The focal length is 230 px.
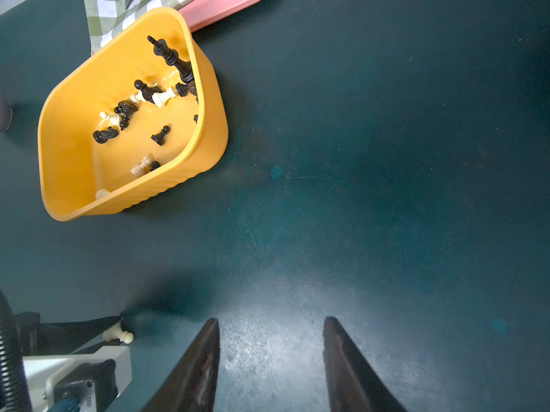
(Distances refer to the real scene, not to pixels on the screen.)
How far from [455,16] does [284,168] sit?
194 millimetres

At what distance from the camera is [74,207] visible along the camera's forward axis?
11.10 inches

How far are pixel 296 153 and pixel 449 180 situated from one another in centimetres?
13.4

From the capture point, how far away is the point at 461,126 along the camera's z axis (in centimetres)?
20.1

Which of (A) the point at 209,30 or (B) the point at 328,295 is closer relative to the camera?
(B) the point at 328,295

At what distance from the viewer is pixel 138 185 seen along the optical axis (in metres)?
0.225

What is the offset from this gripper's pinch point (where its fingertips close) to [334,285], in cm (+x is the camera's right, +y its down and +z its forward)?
(6.0, 2.0, 12.4)

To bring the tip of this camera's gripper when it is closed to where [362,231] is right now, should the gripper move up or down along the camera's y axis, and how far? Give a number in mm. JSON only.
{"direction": "up", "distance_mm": 27}

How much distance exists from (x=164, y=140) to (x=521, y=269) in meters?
0.370

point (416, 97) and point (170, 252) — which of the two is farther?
point (170, 252)

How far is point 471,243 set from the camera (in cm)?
19.1

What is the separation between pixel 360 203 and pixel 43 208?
505 millimetres

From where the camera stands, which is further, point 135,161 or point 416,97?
point 135,161

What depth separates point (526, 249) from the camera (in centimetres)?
18.1

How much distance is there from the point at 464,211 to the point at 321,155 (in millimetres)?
125

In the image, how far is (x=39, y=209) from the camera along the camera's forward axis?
383 mm

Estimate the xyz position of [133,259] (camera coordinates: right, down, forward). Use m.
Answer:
(-0.190, 0.067, 0.303)

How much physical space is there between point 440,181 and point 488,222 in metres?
0.044

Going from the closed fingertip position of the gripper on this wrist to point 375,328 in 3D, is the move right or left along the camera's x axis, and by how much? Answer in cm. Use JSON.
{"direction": "right", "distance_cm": 9.1}

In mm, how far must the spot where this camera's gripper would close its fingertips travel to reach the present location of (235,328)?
172

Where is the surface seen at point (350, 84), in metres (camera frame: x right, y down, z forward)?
(0.074, -0.114, 0.233)

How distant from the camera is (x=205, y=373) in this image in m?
0.075

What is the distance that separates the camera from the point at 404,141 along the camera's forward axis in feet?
0.700

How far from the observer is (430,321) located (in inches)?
7.66

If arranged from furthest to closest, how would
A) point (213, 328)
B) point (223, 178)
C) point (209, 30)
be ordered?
point (209, 30) > point (223, 178) > point (213, 328)

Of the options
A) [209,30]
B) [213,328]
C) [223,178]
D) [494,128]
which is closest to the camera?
[213,328]

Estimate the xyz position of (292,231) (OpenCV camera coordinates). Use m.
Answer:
(0.017, 0.024, 0.238)
